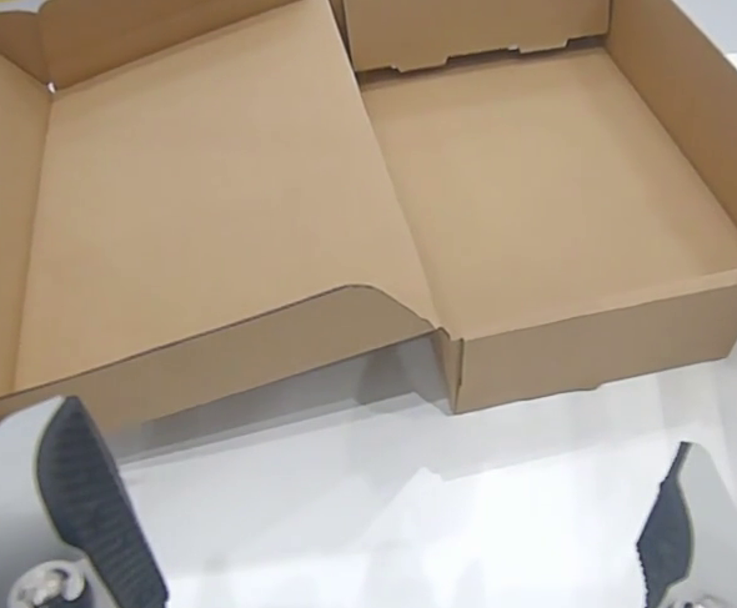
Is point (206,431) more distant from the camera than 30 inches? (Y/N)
N
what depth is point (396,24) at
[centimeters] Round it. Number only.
45
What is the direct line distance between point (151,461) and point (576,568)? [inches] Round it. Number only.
8
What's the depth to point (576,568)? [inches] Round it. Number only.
10
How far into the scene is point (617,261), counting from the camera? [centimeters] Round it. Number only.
35
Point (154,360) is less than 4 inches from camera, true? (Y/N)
N
